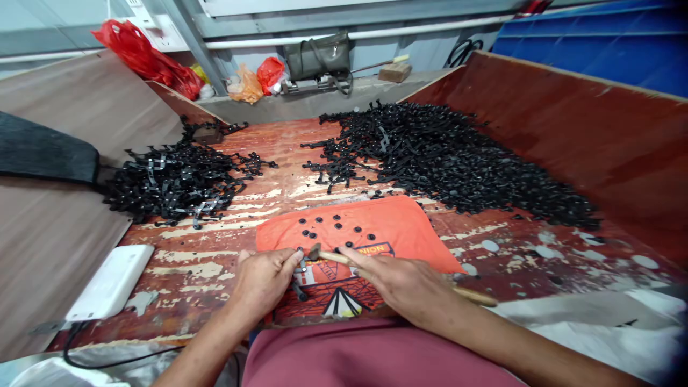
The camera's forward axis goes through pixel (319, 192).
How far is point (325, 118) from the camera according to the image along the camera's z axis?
652 millimetres

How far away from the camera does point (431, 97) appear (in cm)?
64.2

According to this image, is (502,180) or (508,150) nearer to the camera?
(502,180)

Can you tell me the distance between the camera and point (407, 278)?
199 millimetres

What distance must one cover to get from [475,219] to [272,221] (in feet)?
1.448

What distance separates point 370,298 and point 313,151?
49.8cm

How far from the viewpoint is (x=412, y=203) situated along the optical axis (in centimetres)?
36.8

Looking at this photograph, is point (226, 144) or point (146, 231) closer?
point (146, 231)

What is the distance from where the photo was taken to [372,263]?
0.743 feet

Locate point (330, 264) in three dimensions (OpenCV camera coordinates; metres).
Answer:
(0.020, 0.171, 0.299)

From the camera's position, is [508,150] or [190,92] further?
[190,92]

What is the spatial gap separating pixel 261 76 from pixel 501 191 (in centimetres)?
81.1

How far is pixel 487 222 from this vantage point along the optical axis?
357 mm

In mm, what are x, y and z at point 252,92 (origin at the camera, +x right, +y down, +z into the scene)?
(-230, -454, 571)

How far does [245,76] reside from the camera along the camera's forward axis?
0.529m

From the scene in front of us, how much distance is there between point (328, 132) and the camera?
61.0 centimetres

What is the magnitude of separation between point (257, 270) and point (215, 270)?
0.164 meters

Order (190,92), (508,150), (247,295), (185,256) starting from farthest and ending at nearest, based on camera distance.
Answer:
(190,92)
(508,150)
(185,256)
(247,295)

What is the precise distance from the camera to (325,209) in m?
0.376

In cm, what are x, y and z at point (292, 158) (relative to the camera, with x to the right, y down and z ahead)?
(-8.6, -14.5, 53.2)

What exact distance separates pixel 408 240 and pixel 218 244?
0.390m

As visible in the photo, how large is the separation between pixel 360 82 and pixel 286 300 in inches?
34.48

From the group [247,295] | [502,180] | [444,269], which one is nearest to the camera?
[247,295]
